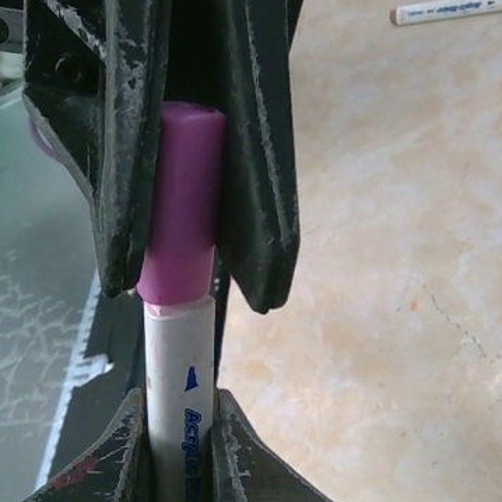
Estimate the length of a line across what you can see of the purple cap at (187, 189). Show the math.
Real span ≈ 3.1 cm
Opposite edges: (171, 304), (199, 105)
Span in the image = √((199 - 171)² + (304 - 105)²) = 201 px
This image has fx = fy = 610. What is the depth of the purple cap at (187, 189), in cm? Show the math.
Depth = focal length × real span / span in the image = 610 × 3.1 / 201 = 9.4 cm
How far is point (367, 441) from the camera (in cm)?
31.8
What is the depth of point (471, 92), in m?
0.400
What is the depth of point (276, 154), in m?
0.082
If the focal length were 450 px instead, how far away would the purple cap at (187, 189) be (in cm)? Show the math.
Depth = focal length × real span / span in the image = 450 × 3.1 / 201 = 6.9 cm
